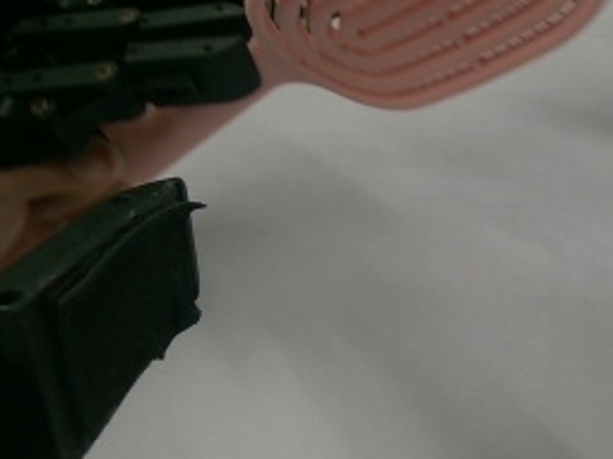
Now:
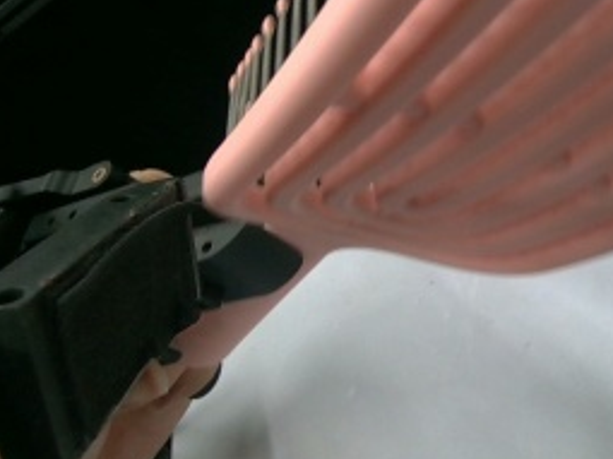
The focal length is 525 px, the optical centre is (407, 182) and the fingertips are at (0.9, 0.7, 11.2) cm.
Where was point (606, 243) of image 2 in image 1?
[460, 85]
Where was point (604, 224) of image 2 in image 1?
[460, 70]
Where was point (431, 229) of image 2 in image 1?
[357, 65]
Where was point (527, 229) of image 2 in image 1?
[416, 71]
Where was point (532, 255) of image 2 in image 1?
[417, 93]
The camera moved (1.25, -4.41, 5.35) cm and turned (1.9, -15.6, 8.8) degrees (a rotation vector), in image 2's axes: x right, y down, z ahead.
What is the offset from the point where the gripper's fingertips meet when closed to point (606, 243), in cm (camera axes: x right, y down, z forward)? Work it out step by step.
Match in image 1: (460, 85)
Lens distortion: small
With the camera's turn undone = (460, 85) rotated by (-1.9, 15.6, -8.8) degrees = (595, 79)
Shift in y = 79 - 243 = -164 px
Pixels from centre = 79 - 182 = -103 px
Depth = (focal length * move down - pixels from centre * move ahead) / shift = (525 * (-4.41) - (-103) * 5.35) / (-164) = (-2315.25 - (-551.05)) / (-164) = -1764.2 / (-164) = 10.8 cm
Right of the camera = (x - centre x) * depth / focal length = (606 - 407) * 10.8 / 525 = 4.1 cm
Down from the camera = (y - centre y) * depth / focal length = (243 - 182) * 10.8 / 525 = 1.3 cm
Offset = (right, down, depth) - fingertips = (4.1, 1.3, 10.8) - (0.9, 0.7, 11.2) = (3.2, 0.6, -0.4) cm
Between the fingers? maybe
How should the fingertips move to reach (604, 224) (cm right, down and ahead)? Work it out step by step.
Match in image 1: (460, 70)
Lens distortion: small
With the camera's turn undone = (460, 70) rotated by (-1.9, 15.6, -8.8) degrees = (593, 63)
Shift in y = 63 - 224 = -161 px
Pixels from centre = 63 - 182 = -119 px
Depth = (focal length * move down - pixels from centre * move ahead) / shift = (525 * (-4.41) - (-119) * 5.35) / (-161) = (-2315.25 - (-636.65)) / (-161) = -1678.6 / (-161) = 10.4 cm
Right of the camera = (x - centre x) * depth / focal length = (604 - 407) * 10.4 / 525 = 3.9 cm
Down from the camera = (y - centre y) * depth / focal length = (224 - 182) * 10.4 / 525 = 0.8 cm
Offset = (right, down, depth) - fingertips = (3.9, 0.8, 10.4) - (0.9, 0.7, 11.2) = (3.0, 0.1, -0.8) cm
Between the fingers? maybe
